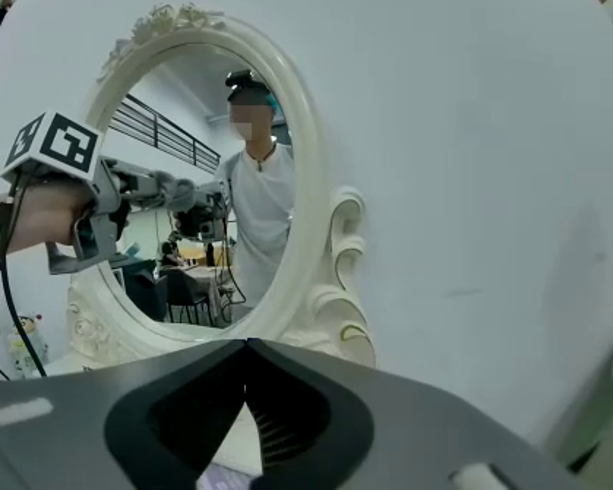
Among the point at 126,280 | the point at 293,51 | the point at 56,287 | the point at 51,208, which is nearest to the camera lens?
the point at 51,208

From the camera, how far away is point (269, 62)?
26.1 cm

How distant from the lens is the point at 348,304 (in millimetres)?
302

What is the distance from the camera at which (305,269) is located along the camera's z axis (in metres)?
0.294

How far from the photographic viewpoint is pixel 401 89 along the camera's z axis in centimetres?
27.9

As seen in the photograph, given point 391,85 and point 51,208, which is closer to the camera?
point 51,208

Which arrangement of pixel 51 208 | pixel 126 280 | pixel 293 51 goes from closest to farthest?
pixel 51 208 → pixel 293 51 → pixel 126 280

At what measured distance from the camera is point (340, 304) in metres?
0.302

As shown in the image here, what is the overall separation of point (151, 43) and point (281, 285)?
1.665 ft

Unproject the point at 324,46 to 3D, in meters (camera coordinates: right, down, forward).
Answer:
(0.043, -0.295, 0.270)

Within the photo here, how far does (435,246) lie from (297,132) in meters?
0.243

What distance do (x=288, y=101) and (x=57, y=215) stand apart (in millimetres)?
309

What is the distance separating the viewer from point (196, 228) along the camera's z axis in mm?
365

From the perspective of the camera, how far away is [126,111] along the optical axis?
219.8cm

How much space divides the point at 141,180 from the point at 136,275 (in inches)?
39.72

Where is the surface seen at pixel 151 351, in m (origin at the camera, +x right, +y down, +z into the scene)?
(-0.268, 0.200, 0.314)

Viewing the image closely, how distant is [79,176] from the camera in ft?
0.419

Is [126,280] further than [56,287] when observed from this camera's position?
Yes

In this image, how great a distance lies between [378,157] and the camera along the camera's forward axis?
29.0 centimetres

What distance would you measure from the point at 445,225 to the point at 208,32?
18.88 inches

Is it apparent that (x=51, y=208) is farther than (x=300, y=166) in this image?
No

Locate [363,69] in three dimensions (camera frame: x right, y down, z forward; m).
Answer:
(0.095, -0.249, 0.275)

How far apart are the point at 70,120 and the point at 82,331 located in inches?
18.25
